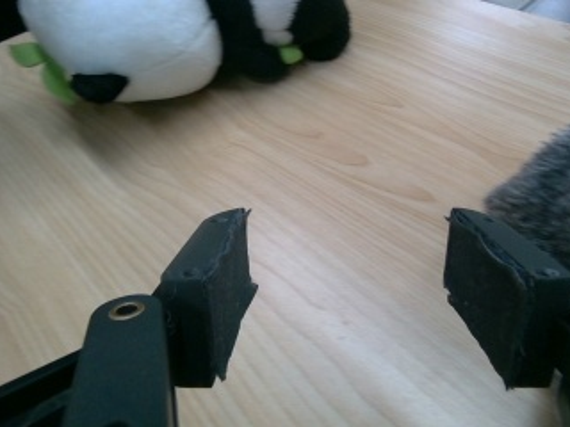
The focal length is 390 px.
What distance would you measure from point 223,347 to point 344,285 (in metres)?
0.13

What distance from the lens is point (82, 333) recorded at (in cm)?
20.6

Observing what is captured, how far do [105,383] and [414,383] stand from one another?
0.15m

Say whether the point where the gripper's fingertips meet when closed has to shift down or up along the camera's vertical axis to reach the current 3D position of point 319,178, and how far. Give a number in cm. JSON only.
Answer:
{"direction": "up", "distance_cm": 2.9}

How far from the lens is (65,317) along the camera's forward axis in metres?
0.21

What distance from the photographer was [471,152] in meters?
0.24

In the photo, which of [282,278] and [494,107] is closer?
[282,278]

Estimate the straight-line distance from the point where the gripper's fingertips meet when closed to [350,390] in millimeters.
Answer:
91

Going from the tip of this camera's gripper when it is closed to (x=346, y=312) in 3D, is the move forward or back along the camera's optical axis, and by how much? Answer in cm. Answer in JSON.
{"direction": "forward", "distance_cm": 7.9}

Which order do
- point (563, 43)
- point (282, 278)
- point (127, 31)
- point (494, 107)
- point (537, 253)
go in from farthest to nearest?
1. point (563, 43)
2. point (494, 107)
3. point (127, 31)
4. point (282, 278)
5. point (537, 253)

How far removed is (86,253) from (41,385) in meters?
0.19

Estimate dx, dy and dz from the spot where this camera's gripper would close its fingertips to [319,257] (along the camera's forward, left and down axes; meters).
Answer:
(0.101, -0.001, 0.018)

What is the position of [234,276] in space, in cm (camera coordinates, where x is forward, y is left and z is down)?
(8.6, 1.1, 1.4)

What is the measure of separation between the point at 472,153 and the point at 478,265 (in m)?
0.19

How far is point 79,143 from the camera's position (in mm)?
308

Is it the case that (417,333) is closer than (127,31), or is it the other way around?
(417,333)

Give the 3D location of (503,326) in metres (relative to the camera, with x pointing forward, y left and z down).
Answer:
(0.073, -0.043, 0.022)

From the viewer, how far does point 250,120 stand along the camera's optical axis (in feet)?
0.97

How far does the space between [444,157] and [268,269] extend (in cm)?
13.5

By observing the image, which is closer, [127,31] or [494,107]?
[127,31]

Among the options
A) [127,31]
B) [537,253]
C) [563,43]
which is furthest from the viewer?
[563,43]

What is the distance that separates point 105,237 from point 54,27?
12.8 cm

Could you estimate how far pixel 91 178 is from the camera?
11.03 inches

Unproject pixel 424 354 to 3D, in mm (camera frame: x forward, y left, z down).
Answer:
(171, -64, 64)

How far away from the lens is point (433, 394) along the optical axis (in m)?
0.16

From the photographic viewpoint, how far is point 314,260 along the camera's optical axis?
211mm

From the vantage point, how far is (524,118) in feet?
0.84
